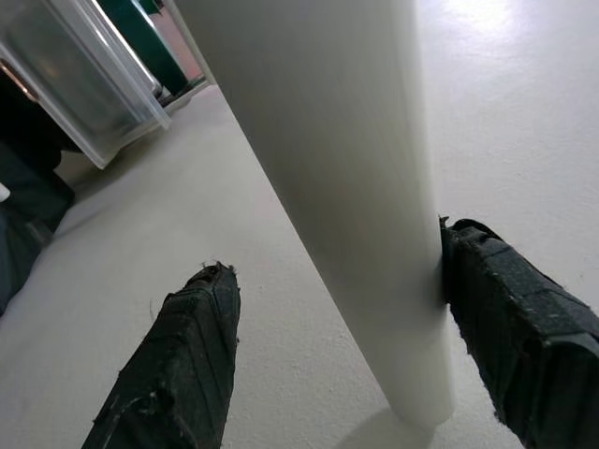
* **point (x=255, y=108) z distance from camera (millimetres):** 62
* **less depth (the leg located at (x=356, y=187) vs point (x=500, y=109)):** leg located at (x=356, y=187)
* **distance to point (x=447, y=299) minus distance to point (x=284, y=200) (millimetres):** 21
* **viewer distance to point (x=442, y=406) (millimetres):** 121
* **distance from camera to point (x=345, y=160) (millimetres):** 63
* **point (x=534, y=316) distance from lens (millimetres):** 61
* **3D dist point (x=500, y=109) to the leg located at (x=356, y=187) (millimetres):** 228
